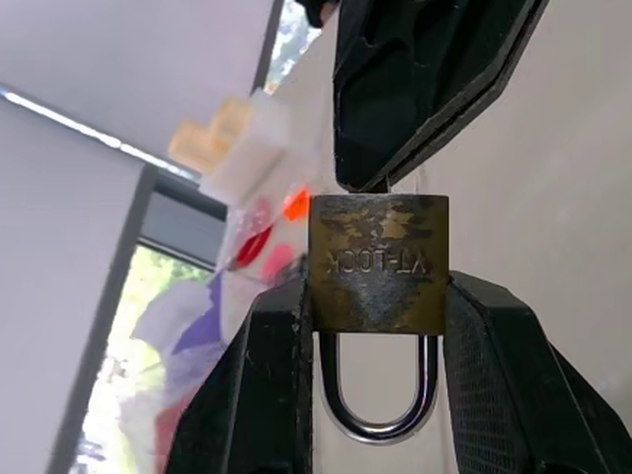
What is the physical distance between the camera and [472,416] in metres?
0.08

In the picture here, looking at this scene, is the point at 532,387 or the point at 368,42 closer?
the point at 532,387

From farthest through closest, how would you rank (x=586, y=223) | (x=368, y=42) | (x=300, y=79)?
(x=300, y=79) > (x=586, y=223) > (x=368, y=42)

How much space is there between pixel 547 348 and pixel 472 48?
0.04 meters

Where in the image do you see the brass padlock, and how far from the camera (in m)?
(379, 266), 0.098 m

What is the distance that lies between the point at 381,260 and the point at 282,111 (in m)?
0.59

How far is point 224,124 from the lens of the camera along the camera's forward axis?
0.64 metres

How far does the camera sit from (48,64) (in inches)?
37.26

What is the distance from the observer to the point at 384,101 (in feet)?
0.31

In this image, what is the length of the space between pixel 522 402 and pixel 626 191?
8.33 inches

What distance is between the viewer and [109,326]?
0.76 m

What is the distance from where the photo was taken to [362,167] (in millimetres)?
101

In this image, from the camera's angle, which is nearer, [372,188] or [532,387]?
[532,387]

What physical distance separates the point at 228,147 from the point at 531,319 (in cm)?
60.0

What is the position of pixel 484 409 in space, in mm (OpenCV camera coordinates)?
(21, 22, 72)

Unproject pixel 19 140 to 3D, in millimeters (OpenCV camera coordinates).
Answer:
(-446, -146, 862)

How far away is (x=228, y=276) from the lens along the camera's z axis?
476mm

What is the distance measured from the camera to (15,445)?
2.032 feet
